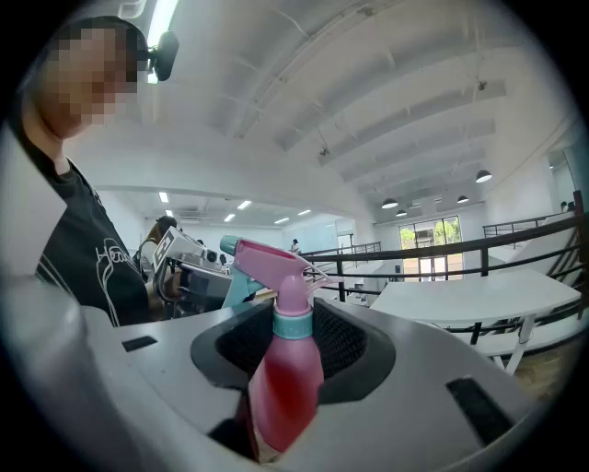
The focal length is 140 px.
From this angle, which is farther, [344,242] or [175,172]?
[344,242]

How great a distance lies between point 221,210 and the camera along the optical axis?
21.716 feet

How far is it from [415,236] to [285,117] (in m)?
8.017

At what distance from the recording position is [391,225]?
22.434ft

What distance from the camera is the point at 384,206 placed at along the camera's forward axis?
4064 millimetres

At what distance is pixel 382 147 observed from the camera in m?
3.551

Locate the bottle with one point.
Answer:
(282, 369)

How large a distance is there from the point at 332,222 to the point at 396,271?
15.226ft

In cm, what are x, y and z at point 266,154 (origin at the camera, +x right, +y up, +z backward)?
(-69.0, 188.2, -302.8)

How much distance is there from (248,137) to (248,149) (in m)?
0.316

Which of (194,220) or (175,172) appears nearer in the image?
(175,172)

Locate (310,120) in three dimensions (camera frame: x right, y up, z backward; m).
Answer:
(0.334, 2.471, -2.546)

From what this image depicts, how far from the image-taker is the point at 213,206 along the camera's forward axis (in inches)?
237.80

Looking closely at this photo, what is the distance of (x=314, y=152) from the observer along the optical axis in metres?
3.821

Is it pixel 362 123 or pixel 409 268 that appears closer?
pixel 362 123

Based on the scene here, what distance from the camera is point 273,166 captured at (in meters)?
3.168

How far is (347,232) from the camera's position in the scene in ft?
21.859

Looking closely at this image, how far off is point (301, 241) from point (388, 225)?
16.404 feet
